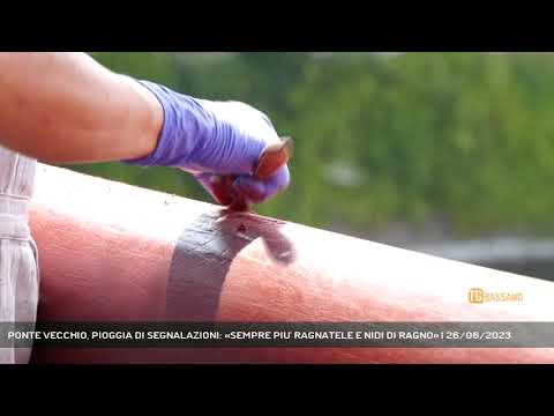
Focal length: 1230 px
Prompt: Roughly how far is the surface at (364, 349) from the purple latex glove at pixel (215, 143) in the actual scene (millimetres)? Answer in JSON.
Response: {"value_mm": 280}

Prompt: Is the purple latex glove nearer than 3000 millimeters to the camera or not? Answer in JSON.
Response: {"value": true}

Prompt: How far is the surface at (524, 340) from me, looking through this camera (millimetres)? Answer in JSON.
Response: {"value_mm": 1020}

